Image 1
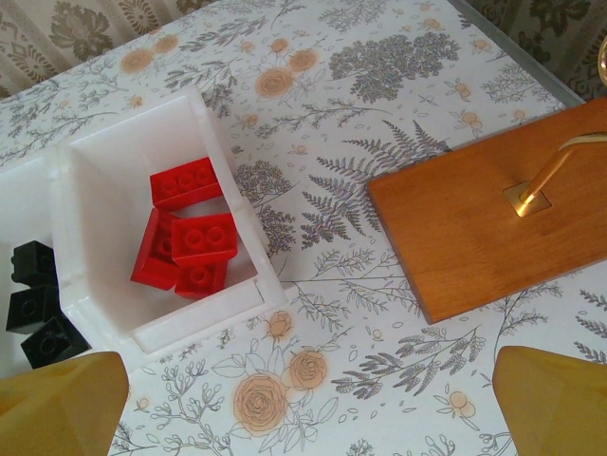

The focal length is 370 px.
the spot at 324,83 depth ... 0.380m.
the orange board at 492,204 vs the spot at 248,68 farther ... The spot at 248,68.
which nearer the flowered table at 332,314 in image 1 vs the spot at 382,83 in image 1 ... The flowered table at 332,314 in image 1.
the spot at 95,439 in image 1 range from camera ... 0.081m.
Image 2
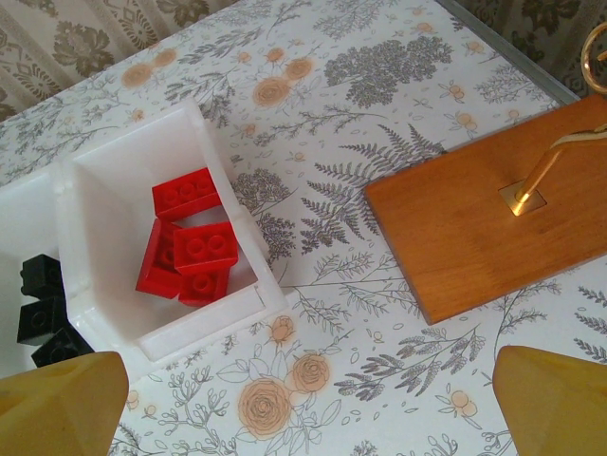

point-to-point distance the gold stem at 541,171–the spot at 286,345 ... 0.217m.
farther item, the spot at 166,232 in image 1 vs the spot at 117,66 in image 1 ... The spot at 117,66 in image 1.
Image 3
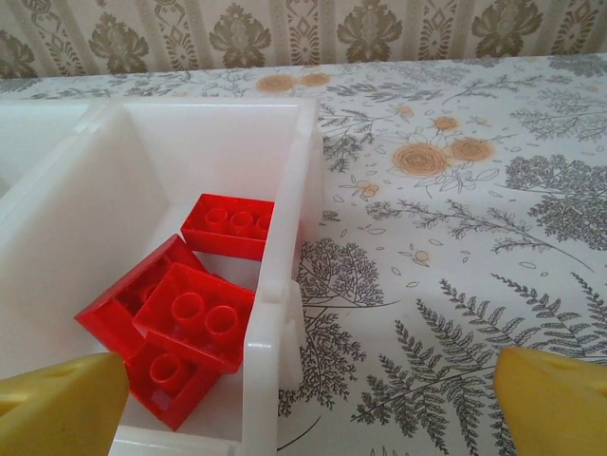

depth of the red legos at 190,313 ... 0.156m.
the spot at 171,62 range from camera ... 0.429m.
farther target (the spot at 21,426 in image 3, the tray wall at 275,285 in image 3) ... The tray wall at 275,285 in image 3.
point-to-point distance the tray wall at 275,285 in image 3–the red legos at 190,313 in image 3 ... 0.055m.
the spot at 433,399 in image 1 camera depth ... 0.248m.
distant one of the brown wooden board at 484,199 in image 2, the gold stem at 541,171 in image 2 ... The brown wooden board.
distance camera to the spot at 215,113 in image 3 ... 0.202m.
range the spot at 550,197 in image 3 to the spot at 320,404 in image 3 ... 0.201m.
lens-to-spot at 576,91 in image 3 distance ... 0.330m.
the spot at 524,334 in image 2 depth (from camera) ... 0.258m.
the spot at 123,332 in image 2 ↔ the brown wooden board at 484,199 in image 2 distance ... 0.281m.
